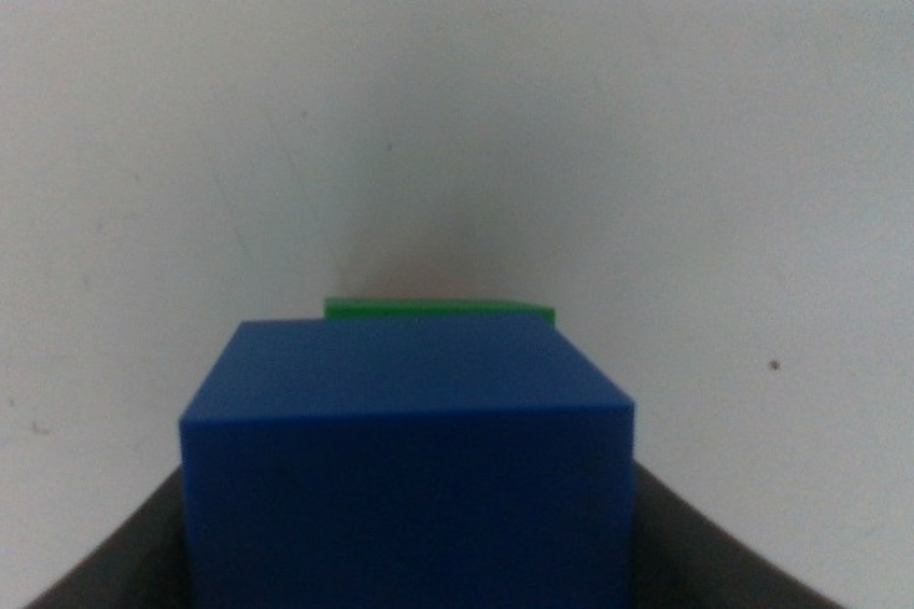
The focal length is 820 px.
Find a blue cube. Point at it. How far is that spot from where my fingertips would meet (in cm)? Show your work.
Where the fingertips would meet: pixel (413, 507), depth ≈ 11.9 cm
Blue cube: pixel (407, 470), depth ≈ 9.9 cm
Forward = object depth − fingertip depth = 9.9 − 11.9 = -2.0 cm
Right of the fingertips ≈ -0.1 cm
Down from the fingertips ≈ -0.9 cm
Total distance = √(forward² + right² + down²) = √((-2.0)² + (-0.1)² + (-0.9)²) = 2.2 cm
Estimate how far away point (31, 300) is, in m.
0.267
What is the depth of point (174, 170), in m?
0.266
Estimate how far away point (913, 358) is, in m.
0.278
